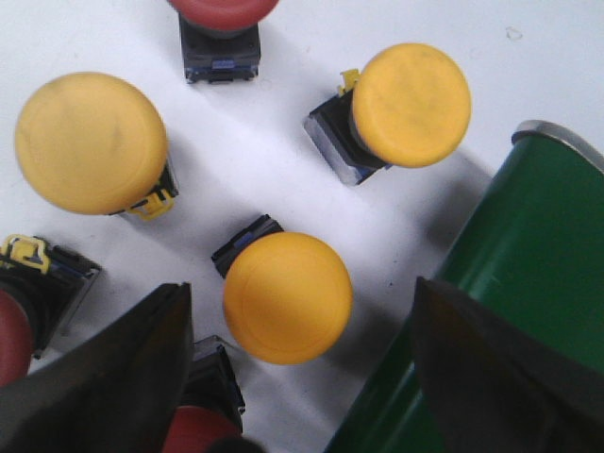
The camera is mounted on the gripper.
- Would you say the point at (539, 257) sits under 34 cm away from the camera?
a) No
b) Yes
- b)
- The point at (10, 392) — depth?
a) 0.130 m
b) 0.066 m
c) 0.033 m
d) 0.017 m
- b)
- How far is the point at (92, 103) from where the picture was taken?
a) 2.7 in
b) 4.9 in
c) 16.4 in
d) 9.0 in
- b)
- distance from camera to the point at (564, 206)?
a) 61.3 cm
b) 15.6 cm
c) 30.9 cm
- b)
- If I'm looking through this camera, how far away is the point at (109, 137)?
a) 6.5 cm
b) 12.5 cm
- b)
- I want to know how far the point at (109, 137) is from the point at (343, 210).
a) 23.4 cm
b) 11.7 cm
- b)
